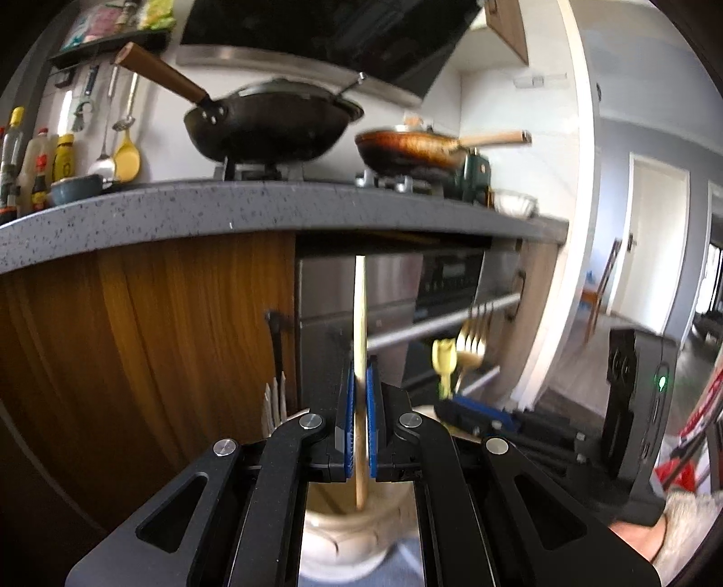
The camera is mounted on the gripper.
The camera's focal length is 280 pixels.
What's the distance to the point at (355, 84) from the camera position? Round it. Roughly 34 cm.
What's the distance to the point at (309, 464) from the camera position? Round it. Roughly 7 cm.
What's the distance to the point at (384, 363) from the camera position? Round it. Roughly 44 cm.
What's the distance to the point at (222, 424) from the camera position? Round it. Roughly 30 cm.
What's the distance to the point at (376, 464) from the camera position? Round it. Roughly 6 cm.
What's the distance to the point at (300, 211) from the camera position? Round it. Roughly 25 cm.
